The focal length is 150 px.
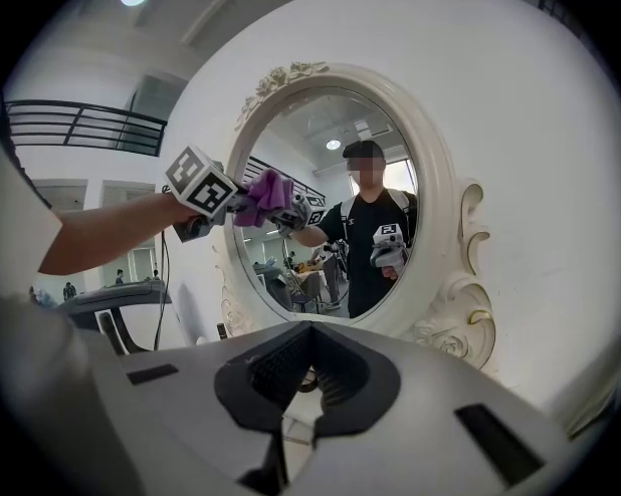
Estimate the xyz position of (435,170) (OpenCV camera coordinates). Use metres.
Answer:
(0.164, -0.102, 0.153)

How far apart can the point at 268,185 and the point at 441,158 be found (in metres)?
0.309

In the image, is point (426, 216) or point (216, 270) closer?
point (426, 216)

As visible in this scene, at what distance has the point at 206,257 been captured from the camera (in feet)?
1.542

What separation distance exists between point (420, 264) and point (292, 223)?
29.2 centimetres

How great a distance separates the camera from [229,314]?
0.404 m

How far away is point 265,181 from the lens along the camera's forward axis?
11.85 inches

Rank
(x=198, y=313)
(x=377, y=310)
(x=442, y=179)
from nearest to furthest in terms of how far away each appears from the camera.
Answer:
(x=442, y=179), (x=377, y=310), (x=198, y=313)

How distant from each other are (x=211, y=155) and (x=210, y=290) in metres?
0.485

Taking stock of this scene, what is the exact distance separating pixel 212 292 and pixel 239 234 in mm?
256

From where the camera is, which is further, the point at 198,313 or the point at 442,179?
the point at 198,313

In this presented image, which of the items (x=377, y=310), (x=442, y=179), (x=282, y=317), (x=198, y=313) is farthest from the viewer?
(x=198, y=313)

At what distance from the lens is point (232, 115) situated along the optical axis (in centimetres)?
36.3

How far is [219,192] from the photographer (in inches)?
7.70

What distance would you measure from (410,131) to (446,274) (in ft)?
0.672

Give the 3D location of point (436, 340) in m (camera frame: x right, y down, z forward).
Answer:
(0.180, 0.133, 0.159)

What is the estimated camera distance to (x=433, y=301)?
0.167m

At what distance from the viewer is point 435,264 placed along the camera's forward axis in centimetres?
16.3

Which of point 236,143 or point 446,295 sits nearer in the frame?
point 446,295

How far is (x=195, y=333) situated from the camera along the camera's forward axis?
2.269 ft

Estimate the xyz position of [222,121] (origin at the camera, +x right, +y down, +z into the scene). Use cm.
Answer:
(-30.6, -43.9, 39.5)

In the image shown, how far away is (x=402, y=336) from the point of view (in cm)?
19.0

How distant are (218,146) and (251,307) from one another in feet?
1.691
